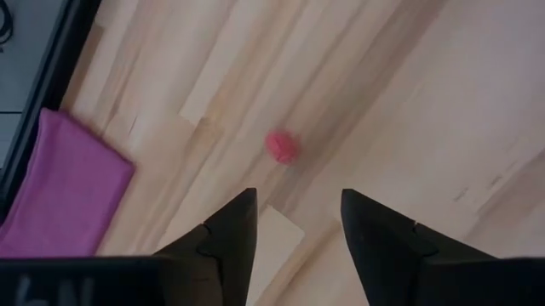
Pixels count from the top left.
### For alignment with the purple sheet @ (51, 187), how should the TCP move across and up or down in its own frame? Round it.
25 centimeters to the left, 8 centimeters down.

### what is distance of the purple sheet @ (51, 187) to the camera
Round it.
About 30 centimeters.

